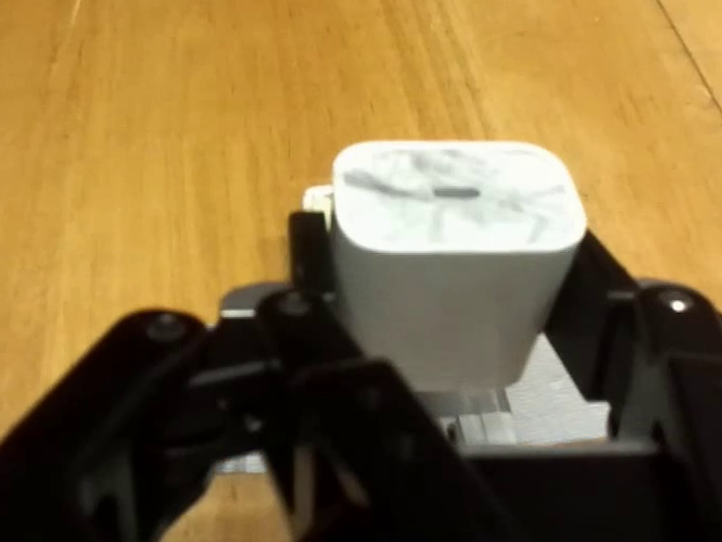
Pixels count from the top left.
Estimate the distance that separates the point at column 455, row 298 and the point at column 48, row 112. Report lengths in centimeters. Format: JSON
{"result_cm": 21.0}
Let me check the distance from the point at column 644, row 341 to the point at column 303, row 336. Report lengths in centimeters. Format: JSON
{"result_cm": 5.2}
Could you check which is nearer to the camera, the point at column 703, row 287 or the point at column 303, row 336? Format: JSON
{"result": "point at column 303, row 336"}
camera to the point at column 644, row 341 distance pls
Report lengths in centimeters. Format: JSON
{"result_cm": 12.5}
What distance separates the point at column 410, row 130 from the camera? Report lengths in centimeters. Format: JSON
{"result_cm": 28.8}
how much further is the point at column 48, row 112 than the point at column 455, row 298 from the cam
Report lengths in centimeters. Format: JSON
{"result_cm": 14.6}
